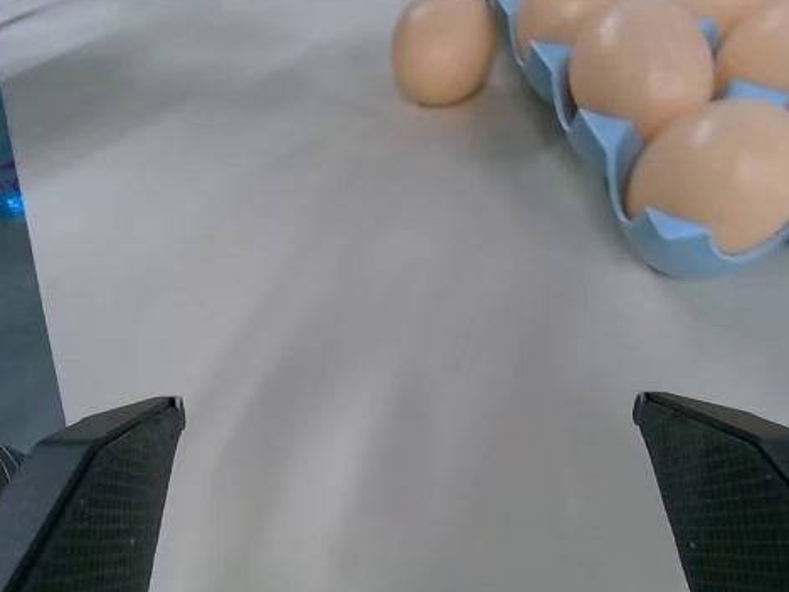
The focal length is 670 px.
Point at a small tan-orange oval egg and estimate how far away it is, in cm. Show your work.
Location: (734, 167)
Opposite edges: (706, 227), (752, 100)
Size in the image = sqrt((752 - 706)**2 + (227 - 100)**2) = 135 px
Real size ~ 3.6 cm
Distance = focal length * real size / size in the image = 670 * 3.6 / 135 = 17.9 cm
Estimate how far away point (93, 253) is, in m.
0.233
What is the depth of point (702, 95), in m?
0.199
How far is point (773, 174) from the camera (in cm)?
16.7
